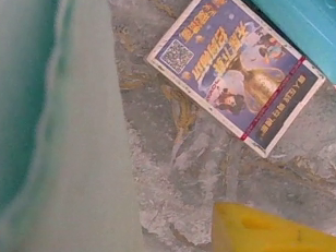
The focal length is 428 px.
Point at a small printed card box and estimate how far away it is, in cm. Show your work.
Location: (234, 68)
Edge pixels: (178, 18), (296, 116)
Apparent span = √((296 − 178)² + (116 − 18)²) = 153 px
True span ≈ 8.7 cm
Distance from the camera = focal length × true span / apparent span = 428 × 8.7 / 153 = 24.3 cm
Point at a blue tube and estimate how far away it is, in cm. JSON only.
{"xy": [300, 11], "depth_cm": 22.9}
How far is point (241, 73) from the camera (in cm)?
23.7
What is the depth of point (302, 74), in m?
0.24
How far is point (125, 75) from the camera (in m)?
0.24
